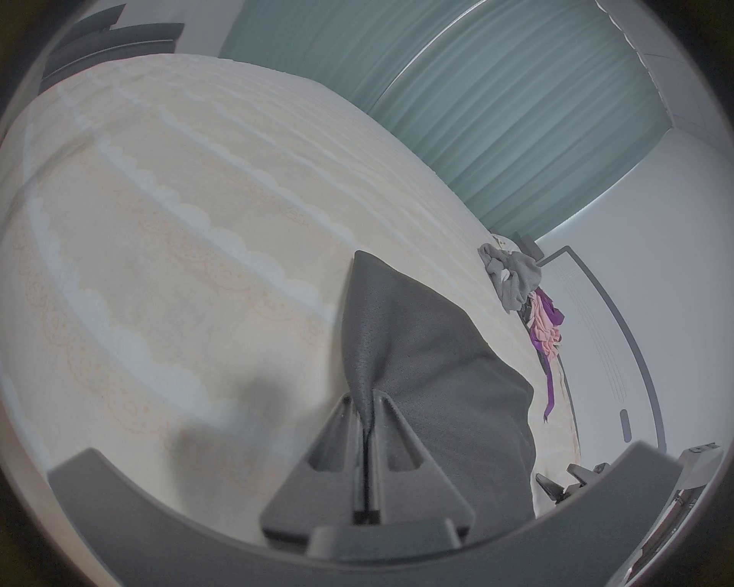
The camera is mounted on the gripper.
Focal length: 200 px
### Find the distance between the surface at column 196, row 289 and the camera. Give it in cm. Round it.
8 cm or so.

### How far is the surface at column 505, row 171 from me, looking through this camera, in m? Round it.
Approximately 1.13 m.

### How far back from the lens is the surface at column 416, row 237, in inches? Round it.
It's 11 in away.

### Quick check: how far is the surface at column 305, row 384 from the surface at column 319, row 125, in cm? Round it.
The distance is about 42 cm.

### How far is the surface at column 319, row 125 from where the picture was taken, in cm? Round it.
Looks like 30 cm.

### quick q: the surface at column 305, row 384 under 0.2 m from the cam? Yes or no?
yes

